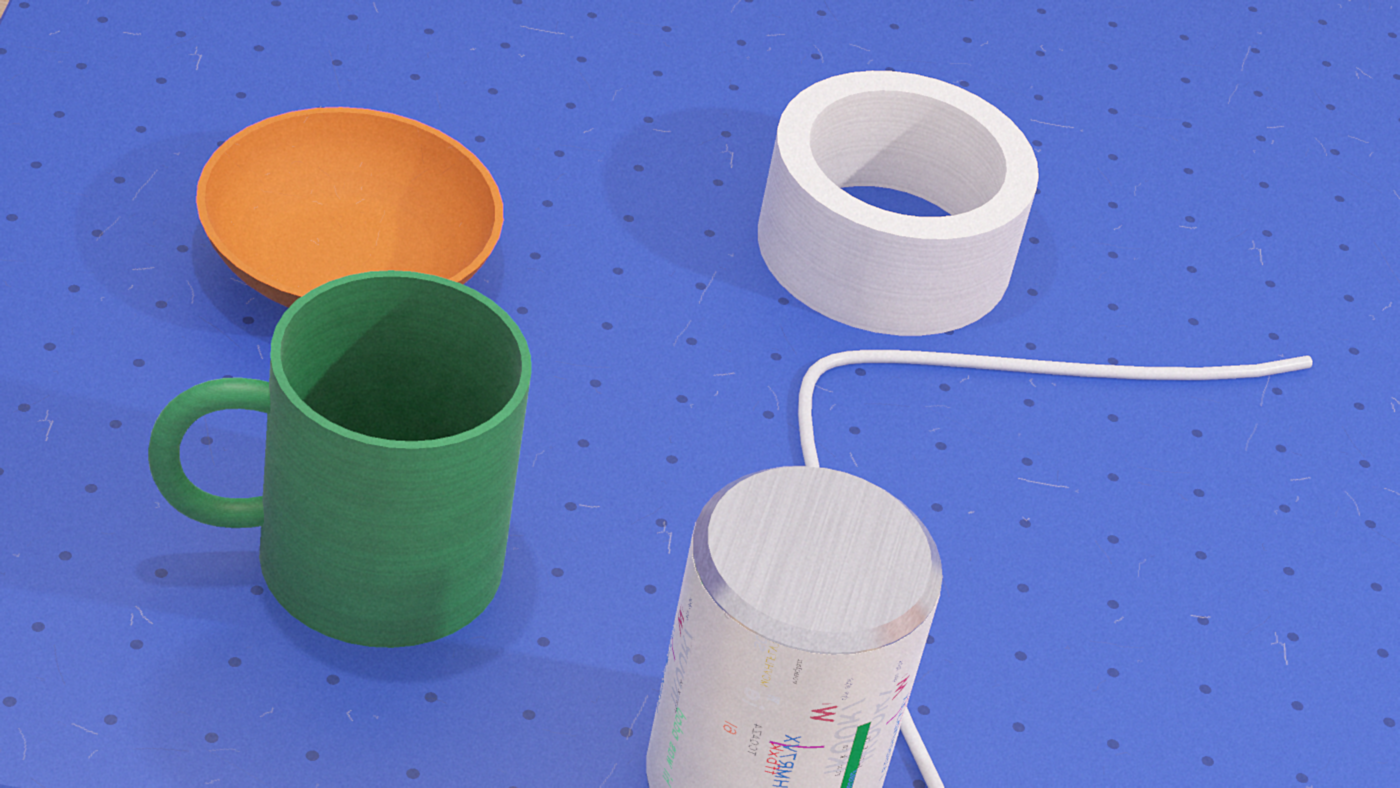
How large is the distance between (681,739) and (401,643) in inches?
4.49

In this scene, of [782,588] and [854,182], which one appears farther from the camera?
[854,182]

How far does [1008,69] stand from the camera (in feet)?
3.928

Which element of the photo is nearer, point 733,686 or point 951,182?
point 733,686

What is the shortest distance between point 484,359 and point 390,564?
0.252 ft

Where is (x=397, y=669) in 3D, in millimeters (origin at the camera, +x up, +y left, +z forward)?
(-89, 97, 909)

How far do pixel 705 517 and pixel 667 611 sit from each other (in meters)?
0.125

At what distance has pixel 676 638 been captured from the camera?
2.759 feet

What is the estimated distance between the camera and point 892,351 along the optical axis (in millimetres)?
1049

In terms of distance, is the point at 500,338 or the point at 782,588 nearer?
the point at 782,588

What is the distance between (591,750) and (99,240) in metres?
0.288

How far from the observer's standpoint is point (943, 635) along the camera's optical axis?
0.954m

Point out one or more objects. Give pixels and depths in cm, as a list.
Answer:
- bowl (346, 201): 106.6 cm

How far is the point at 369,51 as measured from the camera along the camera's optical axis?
1142 mm

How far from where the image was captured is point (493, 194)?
104.2 centimetres

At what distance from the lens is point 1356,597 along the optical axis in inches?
39.24

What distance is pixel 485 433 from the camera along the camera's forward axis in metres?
0.864

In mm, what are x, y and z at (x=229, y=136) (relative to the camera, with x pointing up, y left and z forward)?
(99, 182, 1090)
